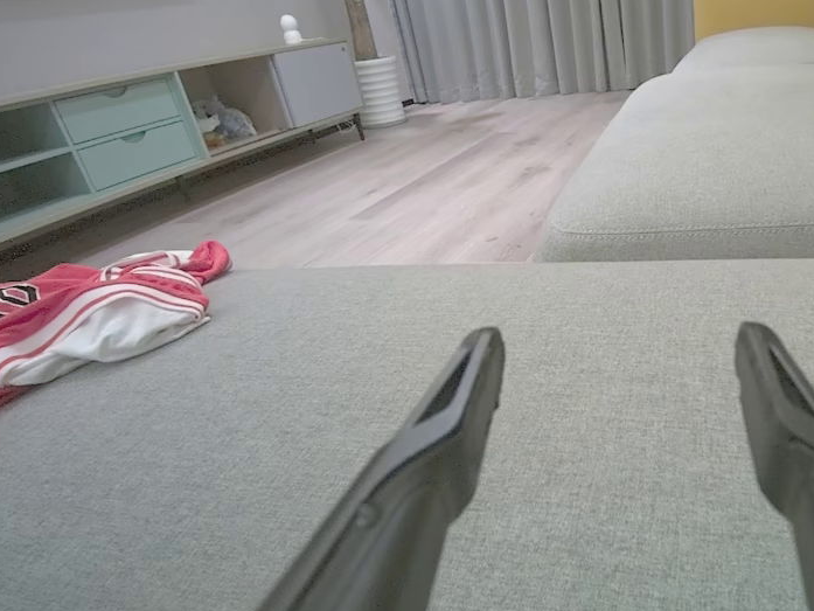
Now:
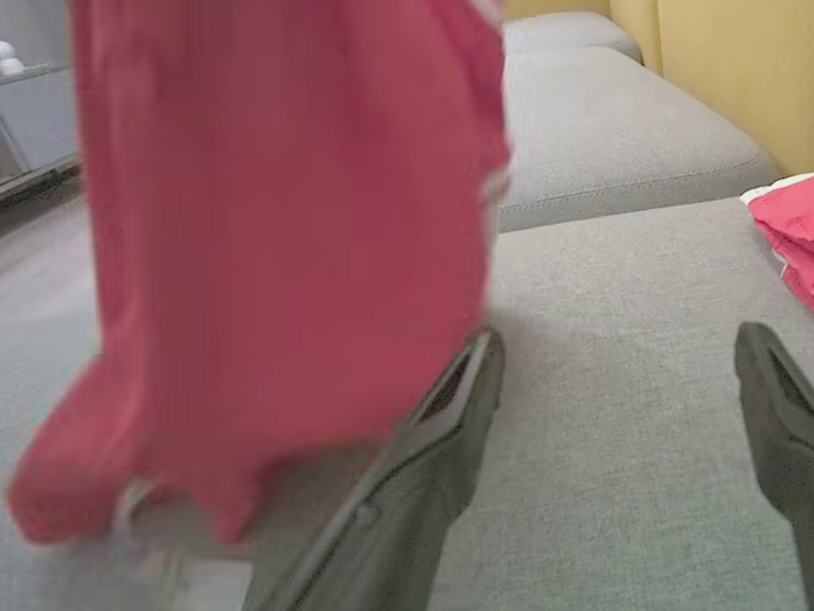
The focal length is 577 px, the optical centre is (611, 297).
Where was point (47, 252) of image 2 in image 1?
[299, 198]
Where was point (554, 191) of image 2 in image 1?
[790, 218]
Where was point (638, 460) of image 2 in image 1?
out of view
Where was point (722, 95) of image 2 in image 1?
out of view
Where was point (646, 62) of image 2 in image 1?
out of view
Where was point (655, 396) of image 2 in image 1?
out of view
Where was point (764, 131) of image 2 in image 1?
out of view
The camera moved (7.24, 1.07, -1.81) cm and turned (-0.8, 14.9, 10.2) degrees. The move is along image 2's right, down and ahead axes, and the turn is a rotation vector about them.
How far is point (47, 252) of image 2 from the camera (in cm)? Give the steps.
Match in image 1: (299, 198)
Lens distortion: too large to triangulate
Depth by eye ~ 175.2 cm
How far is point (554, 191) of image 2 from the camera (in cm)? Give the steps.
Match in image 1: (790, 218)
Lens distortion: small
Corrected for the turn = (790, 218) rotated by (0.8, -14.9, -10.2) degrees = (619, 197)
Parallax in x = 619 - 554 = 65 px
Pixels from centre = 619 - 611 = 8 px
Depth = (focal length * move right - pixels from centre * move ahead) / parallax = (577 * 7.24 - 8 * (-1.81)) / 65 = (4177.48 - (-14.48)) / 65 = 4191.96 / 65 = 64.5 cm
